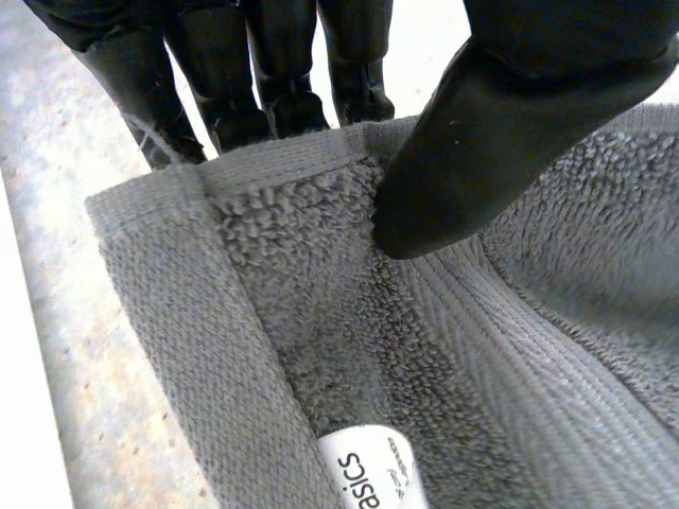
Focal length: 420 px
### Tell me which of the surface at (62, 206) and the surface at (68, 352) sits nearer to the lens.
the surface at (68, 352)

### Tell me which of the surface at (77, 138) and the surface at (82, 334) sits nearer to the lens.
the surface at (82, 334)

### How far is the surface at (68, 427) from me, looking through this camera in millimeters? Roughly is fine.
463mm

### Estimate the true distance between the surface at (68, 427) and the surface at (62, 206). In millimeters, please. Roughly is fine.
319mm

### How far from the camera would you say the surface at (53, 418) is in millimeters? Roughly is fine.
468mm

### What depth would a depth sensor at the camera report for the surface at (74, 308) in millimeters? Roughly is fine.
526mm

